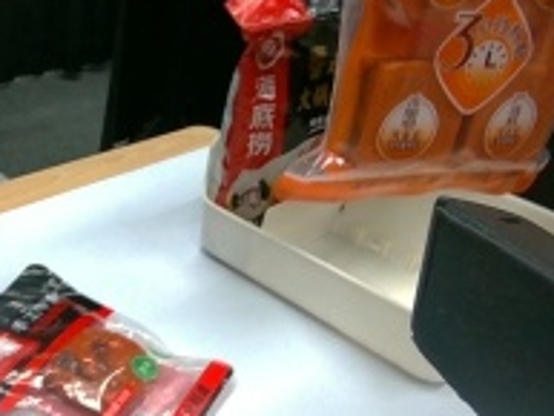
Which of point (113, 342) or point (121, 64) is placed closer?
point (113, 342)

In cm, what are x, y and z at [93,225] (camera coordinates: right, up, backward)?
(-15.3, -1.4, -50.4)

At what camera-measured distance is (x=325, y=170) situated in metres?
0.37

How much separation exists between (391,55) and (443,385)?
22.4 centimetres

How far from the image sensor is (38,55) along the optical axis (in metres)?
2.50

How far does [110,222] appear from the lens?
20.20 inches

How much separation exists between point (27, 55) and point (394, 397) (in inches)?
95.58

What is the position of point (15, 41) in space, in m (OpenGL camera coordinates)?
(-1.034, 0.668, -2.382)

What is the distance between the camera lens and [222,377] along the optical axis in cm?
37.1

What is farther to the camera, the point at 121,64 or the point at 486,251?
the point at 121,64

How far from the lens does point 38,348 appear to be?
344 mm

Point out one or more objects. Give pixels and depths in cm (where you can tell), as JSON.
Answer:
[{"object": "white tray", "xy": [345, 265]}, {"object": "small red packet", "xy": [99, 374], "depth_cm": 33.1}, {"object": "hanging orange bag", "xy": [449, 44], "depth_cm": 33.9}]

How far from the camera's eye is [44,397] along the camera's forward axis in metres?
0.32

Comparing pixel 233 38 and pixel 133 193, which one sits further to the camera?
pixel 233 38

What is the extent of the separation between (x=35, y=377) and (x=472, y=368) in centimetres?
28.6

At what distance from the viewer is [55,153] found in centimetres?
202.3

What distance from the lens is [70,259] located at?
453 mm

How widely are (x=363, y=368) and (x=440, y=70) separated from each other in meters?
0.20
